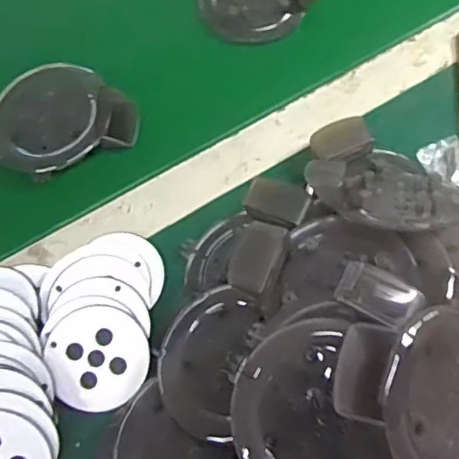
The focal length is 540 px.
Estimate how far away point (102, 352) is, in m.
0.32
